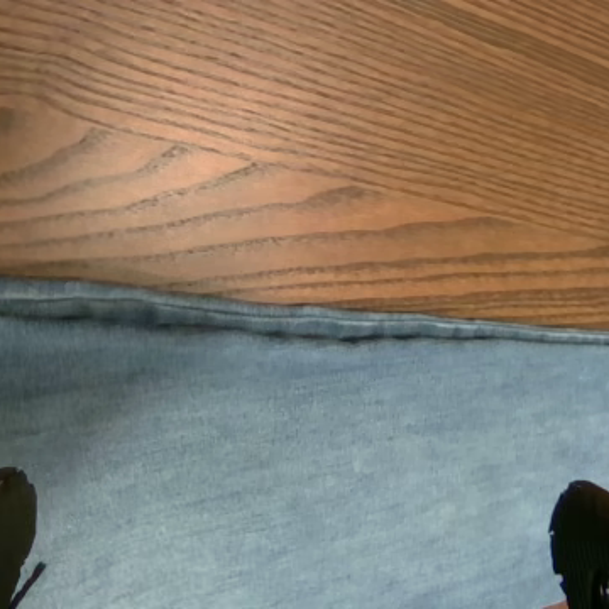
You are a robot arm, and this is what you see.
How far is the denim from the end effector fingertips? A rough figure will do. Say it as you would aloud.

eighteen centimetres

